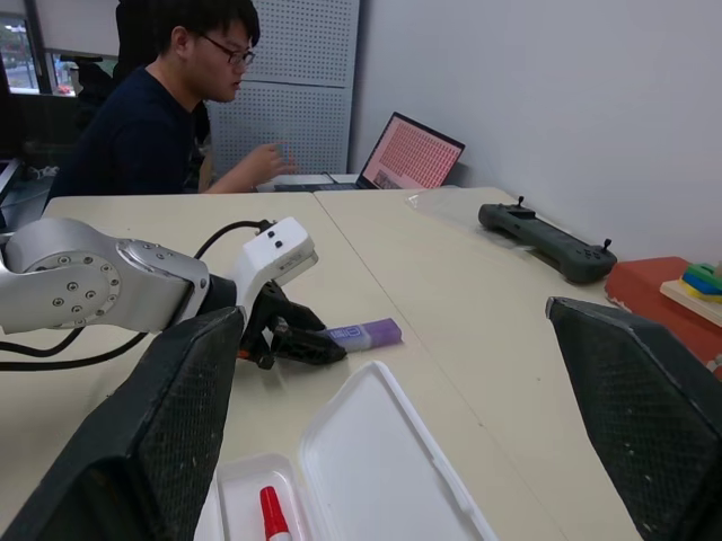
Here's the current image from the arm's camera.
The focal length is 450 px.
Please report the distance between the lens and the spot at (564, 347). -> about 9.6 cm
Need depth of the spot at (443, 349) from the camera. -> about 43.8 cm
Does the spot at (681, 365) lie farther from the camera than the spot at (192, 44)? True or false? -> false
Order the spot at (355, 179) and the spot at (552, 221) by distance to the camera: which is closest? -> the spot at (552, 221)
